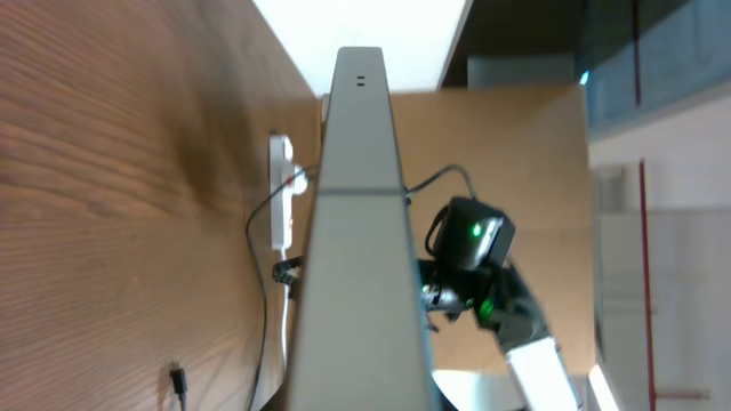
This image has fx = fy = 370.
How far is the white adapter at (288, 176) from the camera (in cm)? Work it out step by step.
True span ≈ 21.3 cm
Opposite edges: (288, 138), (288, 247)
Span in pixels = 247 − 138 = 109 px
Depth = focal length × true span ÷ span in pixels = 370 × 21.3 ÷ 109 = 72.3 cm
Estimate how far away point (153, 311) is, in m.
0.35
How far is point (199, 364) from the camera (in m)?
0.43
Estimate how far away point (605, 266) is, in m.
3.12
